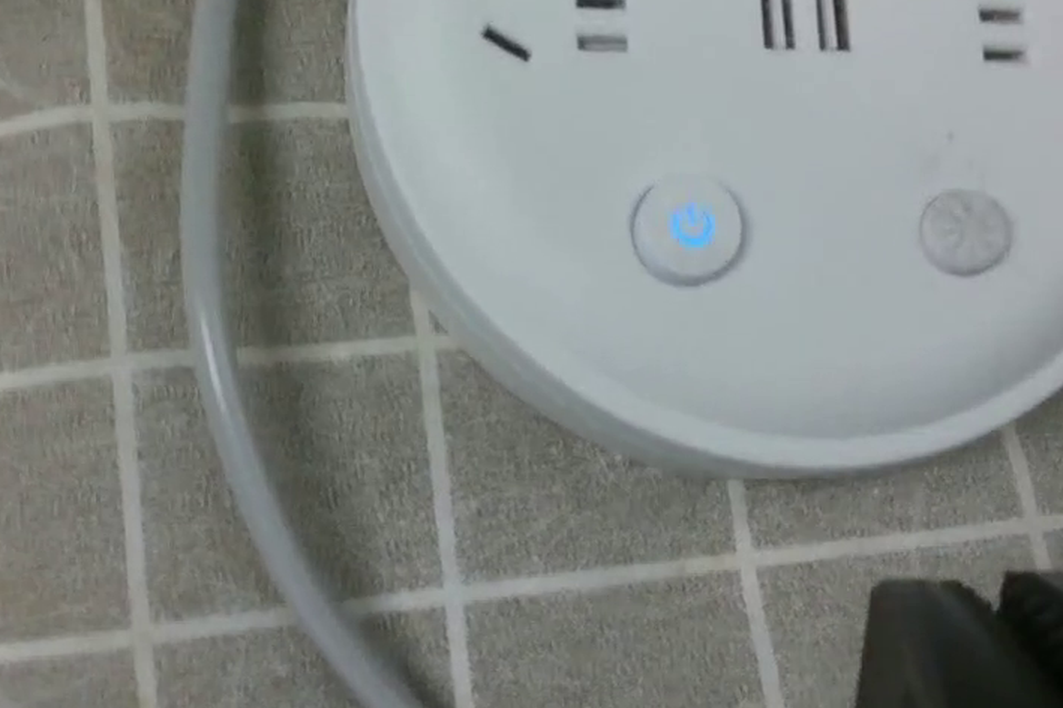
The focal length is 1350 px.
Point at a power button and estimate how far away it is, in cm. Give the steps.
Location: (685, 227)
Endpoints: (633, 230), (742, 230)
Apparent size = 742 − 633 = 109 px
Physical size ≈ 1.6 cm
Distance from the camera = focal length × physical size / apparent size = 1350 × 1.6 / 109 = 19.8 cm
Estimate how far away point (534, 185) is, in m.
0.196
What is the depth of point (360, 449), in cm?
21.3
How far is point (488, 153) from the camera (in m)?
0.196
